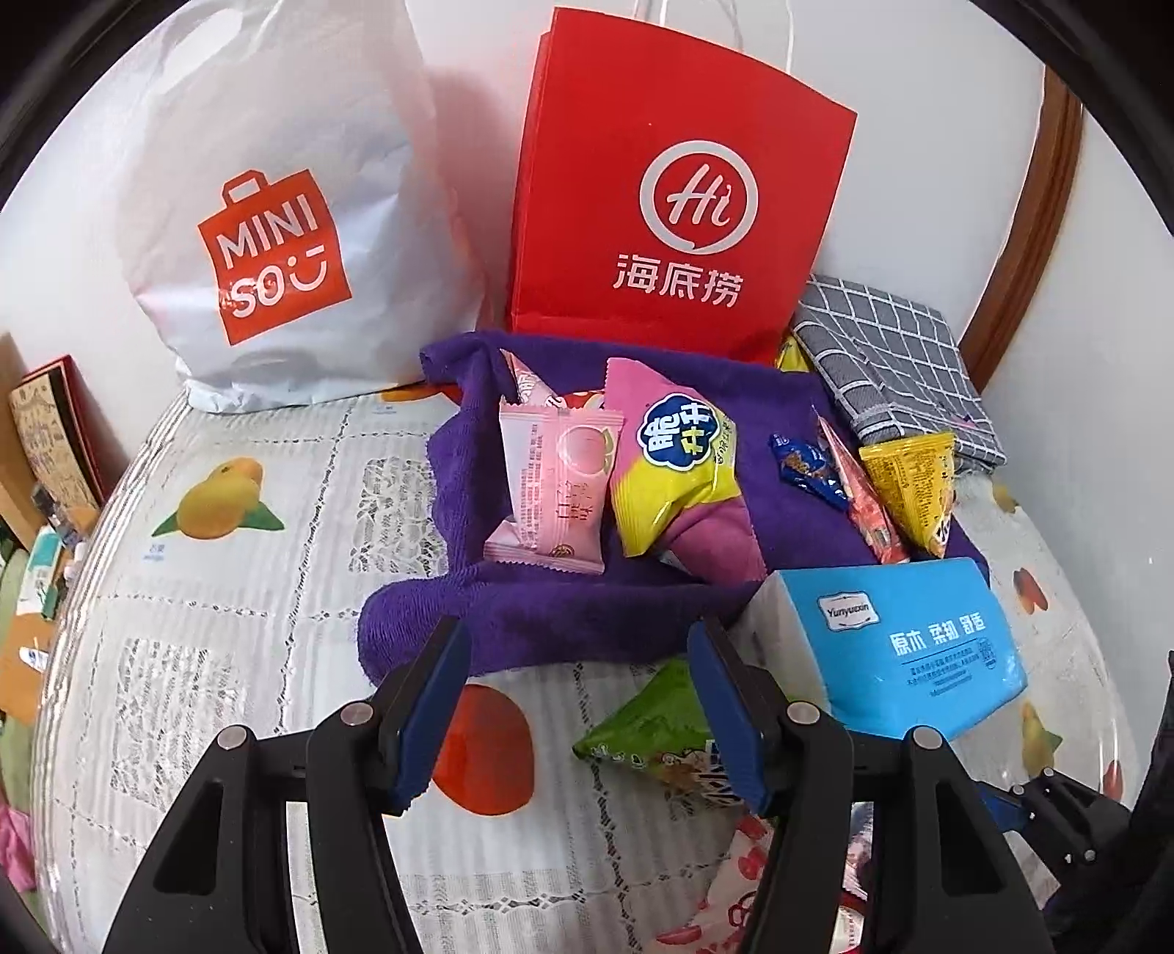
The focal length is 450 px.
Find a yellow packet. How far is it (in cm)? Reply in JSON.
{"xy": [914, 489], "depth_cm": 22.0}
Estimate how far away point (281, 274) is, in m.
0.19
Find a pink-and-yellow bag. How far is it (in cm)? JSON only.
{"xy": [679, 470], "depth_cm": 18.5}
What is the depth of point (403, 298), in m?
0.24
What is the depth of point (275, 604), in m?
0.17
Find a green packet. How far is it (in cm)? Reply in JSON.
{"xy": [646, 734], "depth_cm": 13.4}
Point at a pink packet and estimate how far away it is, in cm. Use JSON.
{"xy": [555, 489], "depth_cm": 18.7}
